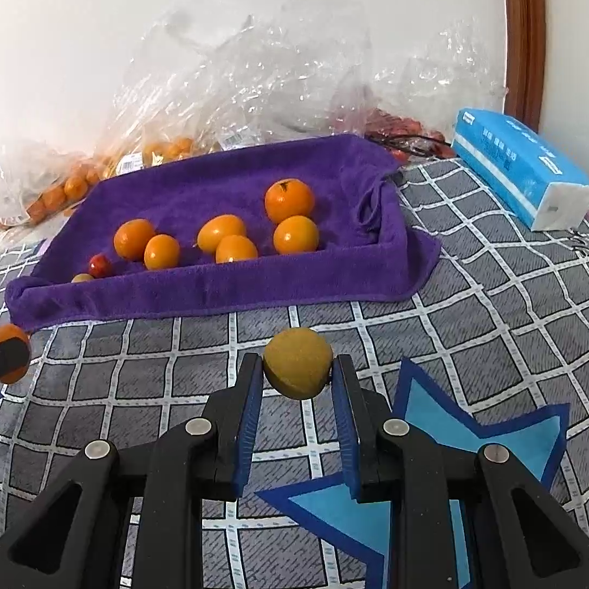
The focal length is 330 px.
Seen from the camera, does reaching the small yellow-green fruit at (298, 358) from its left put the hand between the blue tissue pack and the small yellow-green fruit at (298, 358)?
No.

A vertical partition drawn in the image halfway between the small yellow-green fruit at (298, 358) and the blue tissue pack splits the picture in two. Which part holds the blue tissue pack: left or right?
Right.

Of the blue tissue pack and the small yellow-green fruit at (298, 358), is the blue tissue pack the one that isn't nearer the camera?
Yes.

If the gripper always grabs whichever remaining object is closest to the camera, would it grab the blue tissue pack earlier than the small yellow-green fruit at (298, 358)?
No.

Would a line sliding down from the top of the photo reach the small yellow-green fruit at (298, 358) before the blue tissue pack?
No.

